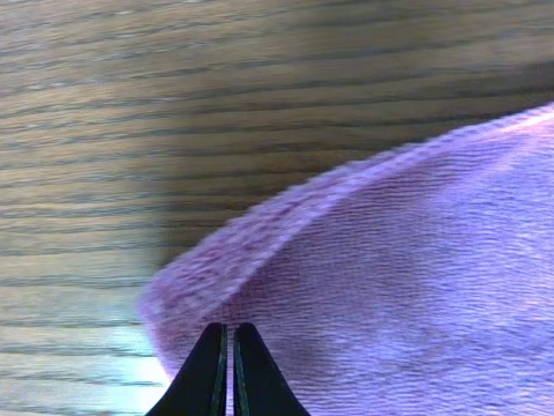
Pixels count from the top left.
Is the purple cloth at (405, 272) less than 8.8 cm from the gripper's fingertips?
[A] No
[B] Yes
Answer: B
